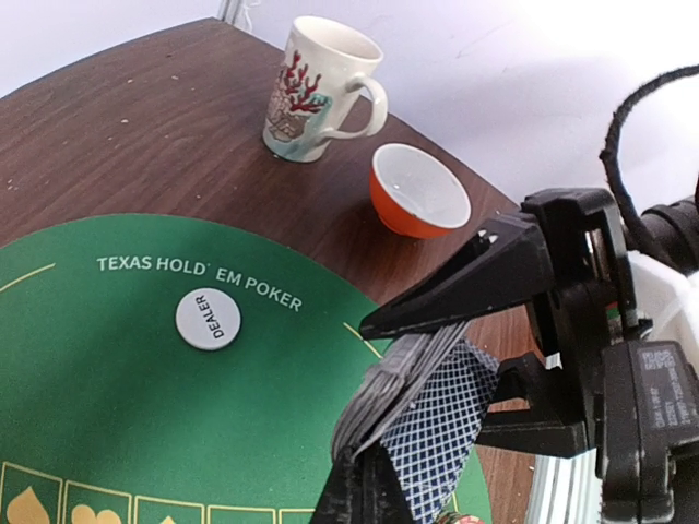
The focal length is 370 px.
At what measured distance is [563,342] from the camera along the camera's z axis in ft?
0.40

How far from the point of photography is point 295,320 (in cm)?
27.9

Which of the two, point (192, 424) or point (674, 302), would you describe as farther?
point (192, 424)

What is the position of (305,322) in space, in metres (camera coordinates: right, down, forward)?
(-0.042, 0.038, 0.281)

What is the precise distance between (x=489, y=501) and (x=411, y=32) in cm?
62.4

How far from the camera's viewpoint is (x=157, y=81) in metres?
0.36

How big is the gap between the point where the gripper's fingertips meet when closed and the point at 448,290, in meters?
0.06

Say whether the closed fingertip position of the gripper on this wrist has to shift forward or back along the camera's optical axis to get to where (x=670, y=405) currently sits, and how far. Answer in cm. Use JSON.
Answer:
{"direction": "back", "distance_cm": 4.5}

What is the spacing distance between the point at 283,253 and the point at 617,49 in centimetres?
55.1

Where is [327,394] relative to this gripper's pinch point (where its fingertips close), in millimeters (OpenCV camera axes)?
(-25, 36, 163)

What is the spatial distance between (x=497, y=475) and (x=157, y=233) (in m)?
0.35

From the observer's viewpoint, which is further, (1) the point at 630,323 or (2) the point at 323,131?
(2) the point at 323,131

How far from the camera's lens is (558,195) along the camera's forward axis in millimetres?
116

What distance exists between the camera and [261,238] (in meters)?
0.30

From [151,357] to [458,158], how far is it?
22.07 inches

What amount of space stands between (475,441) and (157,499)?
183mm

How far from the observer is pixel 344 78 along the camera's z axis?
0.30 metres

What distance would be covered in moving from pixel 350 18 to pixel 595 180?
495mm

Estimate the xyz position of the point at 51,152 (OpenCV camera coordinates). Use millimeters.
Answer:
(-292, -114, 251)

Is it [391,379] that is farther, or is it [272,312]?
[272,312]

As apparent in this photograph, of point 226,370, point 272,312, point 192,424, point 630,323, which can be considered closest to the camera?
point 630,323

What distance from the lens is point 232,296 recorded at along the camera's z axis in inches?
10.43

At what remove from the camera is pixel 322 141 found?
0.37 m

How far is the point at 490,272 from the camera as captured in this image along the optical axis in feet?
0.37

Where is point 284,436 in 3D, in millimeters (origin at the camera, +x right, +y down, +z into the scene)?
(-50, 109, 226)

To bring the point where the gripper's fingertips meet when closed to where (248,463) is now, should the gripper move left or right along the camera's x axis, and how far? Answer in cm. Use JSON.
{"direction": "left", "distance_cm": 7.2}

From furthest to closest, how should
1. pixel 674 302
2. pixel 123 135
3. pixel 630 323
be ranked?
pixel 123 135
pixel 630 323
pixel 674 302
